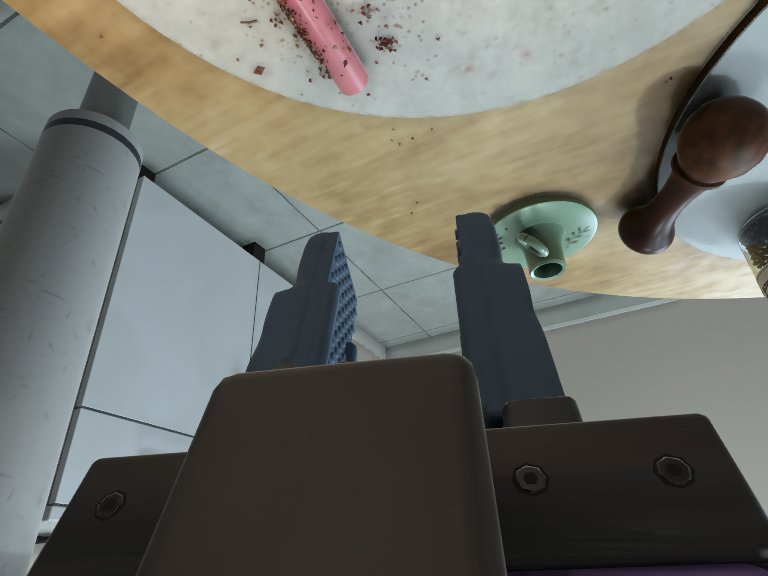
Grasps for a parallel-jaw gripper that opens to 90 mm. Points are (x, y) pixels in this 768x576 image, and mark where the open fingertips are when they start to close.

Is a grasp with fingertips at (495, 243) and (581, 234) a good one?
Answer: Yes

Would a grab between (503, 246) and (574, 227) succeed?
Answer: Yes

